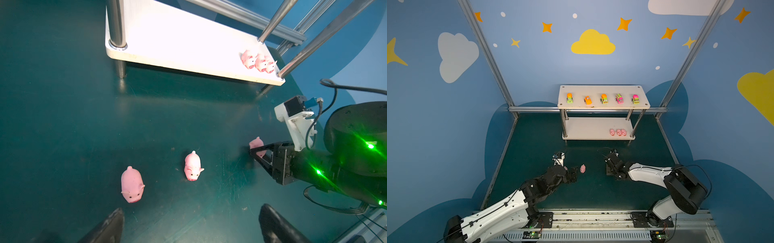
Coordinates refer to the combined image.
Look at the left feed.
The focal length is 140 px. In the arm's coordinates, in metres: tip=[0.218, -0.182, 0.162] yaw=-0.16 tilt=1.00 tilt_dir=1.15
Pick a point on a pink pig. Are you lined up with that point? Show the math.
Pink pig: pixel (256, 143)
Where the gripper would land if lowered straight down: (153, 211)
Error right in the image ≈ 0.227 m
Error up in the image ≈ 0.136 m
Image right, in the arm's axes = (cos(yaw), sin(yaw)) = (cos(-0.16), sin(-0.16)) = (0.987, -0.159)
Image up, in the arm's axes = (-sin(yaw), cos(yaw)) = (0.159, 0.987)
Move = error right × image right + error up × image up = 0.227 × (0.987, -0.159) + 0.136 × (0.159, 0.987) = (0.246, 0.098) m
Goal = tip + move = (0.218, -0.182) + (0.246, 0.098) = (0.464, -0.084) m
Length of the move = √(0.246² + 0.098²) = 0.265 m
Lined up (within 0.02 m)? 0.265 ≥ 0.02, so no
